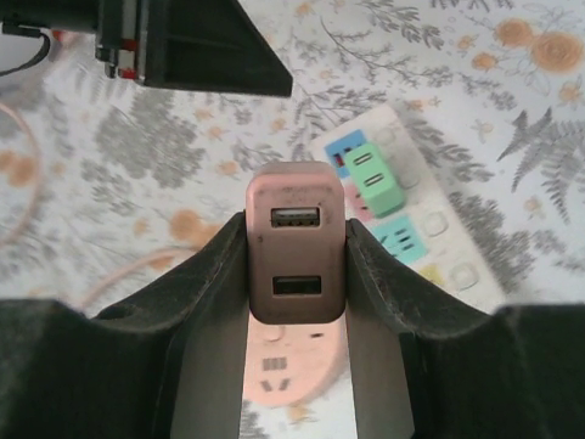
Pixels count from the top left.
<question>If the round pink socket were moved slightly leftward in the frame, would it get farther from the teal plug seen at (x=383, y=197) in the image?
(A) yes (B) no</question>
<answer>A</answer>
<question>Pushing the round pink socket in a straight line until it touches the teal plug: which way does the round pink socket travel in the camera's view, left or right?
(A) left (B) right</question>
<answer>B</answer>
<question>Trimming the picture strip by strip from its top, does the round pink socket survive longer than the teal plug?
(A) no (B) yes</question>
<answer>B</answer>
